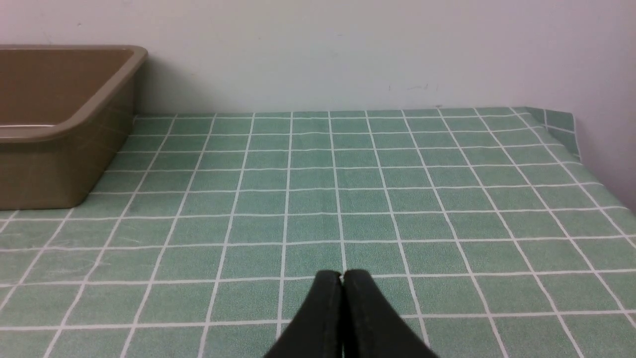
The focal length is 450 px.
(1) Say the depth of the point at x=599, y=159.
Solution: about 0.655 metres
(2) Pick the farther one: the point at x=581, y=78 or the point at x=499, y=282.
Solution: the point at x=581, y=78
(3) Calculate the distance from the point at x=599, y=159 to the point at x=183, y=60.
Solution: about 0.587 metres
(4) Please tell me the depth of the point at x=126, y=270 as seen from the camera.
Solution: about 0.348 metres
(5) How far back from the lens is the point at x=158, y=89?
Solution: about 0.562 metres
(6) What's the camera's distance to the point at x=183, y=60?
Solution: about 0.542 metres
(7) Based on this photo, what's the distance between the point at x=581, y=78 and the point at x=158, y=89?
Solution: about 0.536 metres
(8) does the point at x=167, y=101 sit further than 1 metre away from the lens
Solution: no
